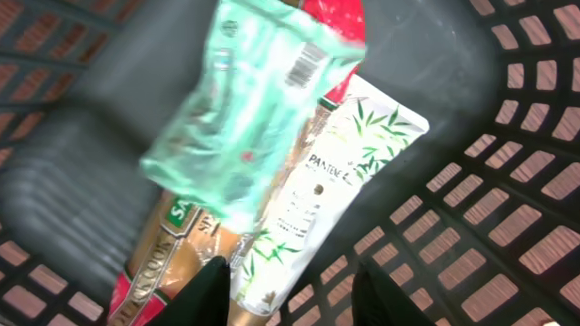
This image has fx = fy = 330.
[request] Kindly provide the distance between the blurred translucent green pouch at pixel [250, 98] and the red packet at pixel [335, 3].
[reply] 64 mm
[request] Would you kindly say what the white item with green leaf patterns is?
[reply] A Pantene sachet
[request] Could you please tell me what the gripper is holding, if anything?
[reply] Nothing
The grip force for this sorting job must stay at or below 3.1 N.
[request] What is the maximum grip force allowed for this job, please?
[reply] 3.1 N
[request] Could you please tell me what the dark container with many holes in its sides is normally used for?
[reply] Holding or carrying items
